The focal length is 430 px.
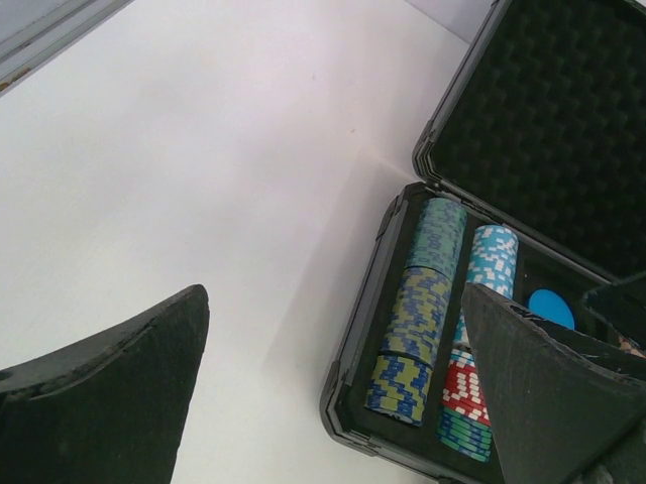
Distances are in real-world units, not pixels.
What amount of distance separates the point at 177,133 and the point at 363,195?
17.0 centimetres

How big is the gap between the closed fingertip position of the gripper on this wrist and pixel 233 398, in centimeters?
17.9

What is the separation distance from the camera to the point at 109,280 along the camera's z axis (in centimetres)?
29.8

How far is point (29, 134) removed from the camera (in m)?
0.32

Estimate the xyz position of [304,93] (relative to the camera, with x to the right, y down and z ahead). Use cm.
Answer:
(-1.8, -14.9, 43.4)

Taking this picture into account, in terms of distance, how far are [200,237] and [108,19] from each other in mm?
229

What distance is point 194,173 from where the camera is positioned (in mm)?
355

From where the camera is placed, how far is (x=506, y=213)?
37.8 centimetres

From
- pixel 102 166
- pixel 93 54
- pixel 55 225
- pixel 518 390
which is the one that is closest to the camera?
pixel 518 390

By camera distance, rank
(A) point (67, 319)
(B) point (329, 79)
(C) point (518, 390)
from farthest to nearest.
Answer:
(B) point (329, 79)
(A) point (67, 319)
(C) point (518, 390)

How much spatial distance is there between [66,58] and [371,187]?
279mm

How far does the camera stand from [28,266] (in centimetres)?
28.6

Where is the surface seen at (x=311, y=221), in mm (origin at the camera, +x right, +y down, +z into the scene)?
(-10, -18, 372)

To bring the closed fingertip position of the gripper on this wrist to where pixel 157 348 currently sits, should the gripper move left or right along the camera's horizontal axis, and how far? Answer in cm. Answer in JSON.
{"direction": "left", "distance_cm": 4.5}

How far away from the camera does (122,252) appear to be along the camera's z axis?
0.31 meters

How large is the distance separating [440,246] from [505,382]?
0.22m

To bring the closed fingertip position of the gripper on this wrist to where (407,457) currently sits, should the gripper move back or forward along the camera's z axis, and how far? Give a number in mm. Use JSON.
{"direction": "forward", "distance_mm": 115}

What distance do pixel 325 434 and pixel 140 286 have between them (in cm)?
16.3

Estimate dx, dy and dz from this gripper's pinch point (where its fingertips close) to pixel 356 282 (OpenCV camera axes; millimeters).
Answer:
(24, 16, 212)

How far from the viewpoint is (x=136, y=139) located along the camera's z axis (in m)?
0.35

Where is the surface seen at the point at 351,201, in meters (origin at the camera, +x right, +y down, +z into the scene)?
(0.027, -0.037, 0.396)

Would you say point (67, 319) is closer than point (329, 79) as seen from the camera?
Yes

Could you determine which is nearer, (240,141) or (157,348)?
(157,348)

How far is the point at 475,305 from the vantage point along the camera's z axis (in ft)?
0.44

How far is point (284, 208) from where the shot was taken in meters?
0.37

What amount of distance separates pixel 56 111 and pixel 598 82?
45.4 centimetres
